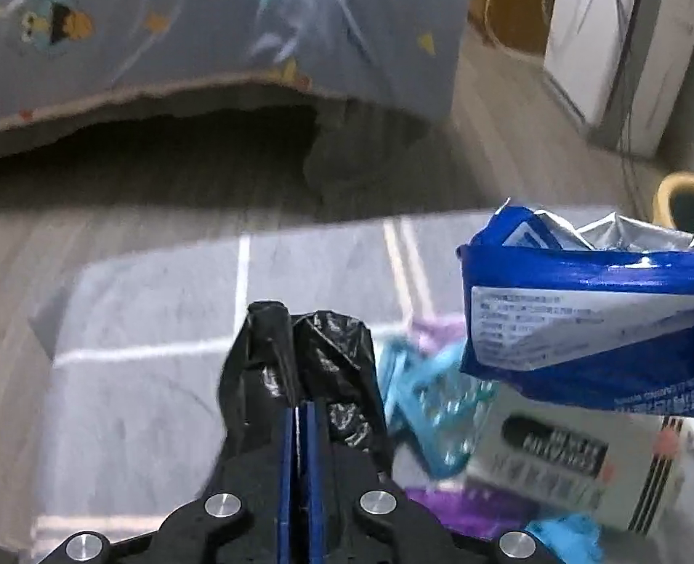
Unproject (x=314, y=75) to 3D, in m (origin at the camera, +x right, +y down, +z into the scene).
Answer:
(-0.039, -0.282, 0.566)

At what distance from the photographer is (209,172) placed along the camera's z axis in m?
0.789

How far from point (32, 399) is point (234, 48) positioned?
0.568 metres

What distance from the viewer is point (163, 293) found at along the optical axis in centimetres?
30.9

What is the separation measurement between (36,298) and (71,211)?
0.210 m

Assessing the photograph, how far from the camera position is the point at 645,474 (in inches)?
7.53

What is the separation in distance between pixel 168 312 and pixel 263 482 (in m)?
0.245

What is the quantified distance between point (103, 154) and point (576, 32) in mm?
1184

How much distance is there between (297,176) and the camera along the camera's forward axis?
78.5 centimetres

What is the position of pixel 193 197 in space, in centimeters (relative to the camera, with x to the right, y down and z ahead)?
(-26.5, -15.1, 74.1)

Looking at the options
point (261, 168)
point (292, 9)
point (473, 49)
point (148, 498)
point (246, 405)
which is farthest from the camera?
point (473, 49)

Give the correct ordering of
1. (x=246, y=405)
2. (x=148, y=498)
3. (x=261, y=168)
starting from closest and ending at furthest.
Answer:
(x=246, y=405)
(x=148, y=498)
(x=261, y=168)

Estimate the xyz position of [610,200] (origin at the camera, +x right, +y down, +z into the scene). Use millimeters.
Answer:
(552, -174, 806)

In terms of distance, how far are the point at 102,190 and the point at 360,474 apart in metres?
0.853

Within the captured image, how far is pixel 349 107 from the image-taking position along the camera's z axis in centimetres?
65.3

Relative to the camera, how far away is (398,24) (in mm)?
537

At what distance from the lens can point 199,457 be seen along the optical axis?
0.232m

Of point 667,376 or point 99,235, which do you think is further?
point 99,235

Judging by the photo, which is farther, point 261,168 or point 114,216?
point 261,168

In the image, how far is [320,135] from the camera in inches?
27.74

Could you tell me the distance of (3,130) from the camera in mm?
667

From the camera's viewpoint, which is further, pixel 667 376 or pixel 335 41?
pixel 335 41

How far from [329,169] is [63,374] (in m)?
0.569
